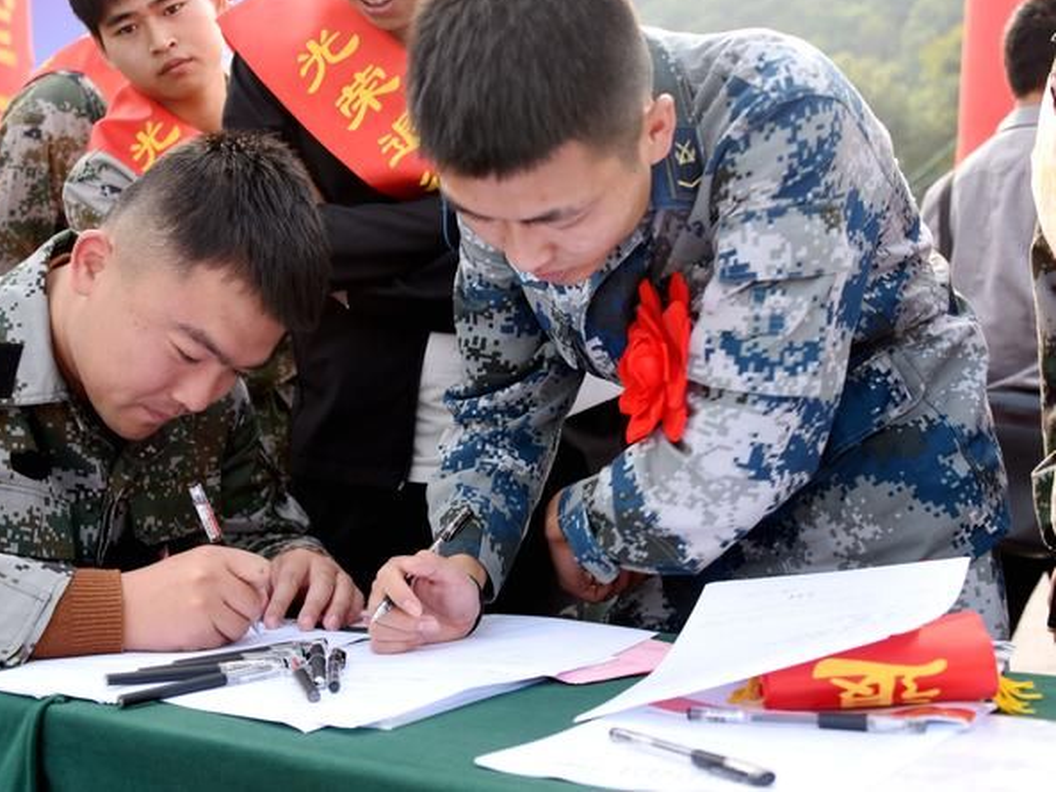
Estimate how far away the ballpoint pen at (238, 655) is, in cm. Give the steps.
Edge pixels: (173, 661), (327, 644)
Real span across the line of sight ~ 14.2 cm
Span in pixels = sqrt((327 - 173)**2 + (661 - 644)**2) = 155 px
Focal length ~ 1440 px
Distance from the camera = focal length * real span / span in pixels = 1440 * 14.2 / 155 = 131.9 cm
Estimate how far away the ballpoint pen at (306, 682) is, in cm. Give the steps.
Edge pixels: (295, 661), (318, 701)
Real span across the line of sight ~ 3.9 cm
Span in pixels = sqrt((318 - 295)**2 + (701 - 661)**2) = 46 px
Distance from the camera = focal length * real span / span in pixels = 1440 * 3.9 / 46 = 122.1 cm
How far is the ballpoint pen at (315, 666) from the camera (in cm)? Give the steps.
Edge pixels: (318, 641), (321, 686)
Real span across the line of sight ~ 3.9 cm
Span in pixels = sqrt((321 - 318)**2 + (686 - 641)**2) = 45 px
Distance from the camera = focal length * real span / span in pixels = 1440 * 3.9 / 45 = 124.8 cm
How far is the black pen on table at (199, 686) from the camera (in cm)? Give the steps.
Edge pixels: (117, 700), (280, 664)
Real span across the line of sight ~ 13.9 cm
Span in pixels = sqrt((280 - 117)**2 + (700 - 664)**2) = 167 px
Distance from the camera = focal length * real span / span in pixels = 1440 * 13.9 / 167 = 119.9 cm
